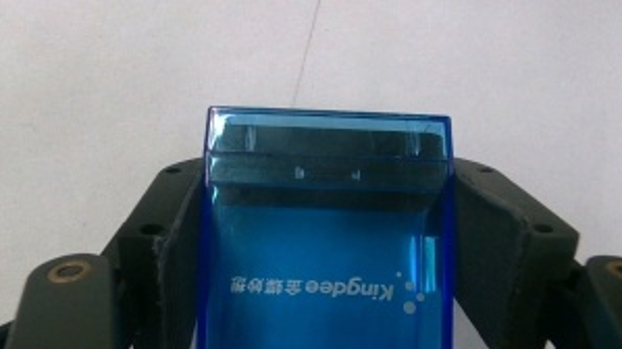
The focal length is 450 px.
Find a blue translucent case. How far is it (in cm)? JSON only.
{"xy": [325, 269], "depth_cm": 7.9}
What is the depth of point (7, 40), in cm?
12.2
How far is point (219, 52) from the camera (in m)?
0.12
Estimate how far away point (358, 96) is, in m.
0.12
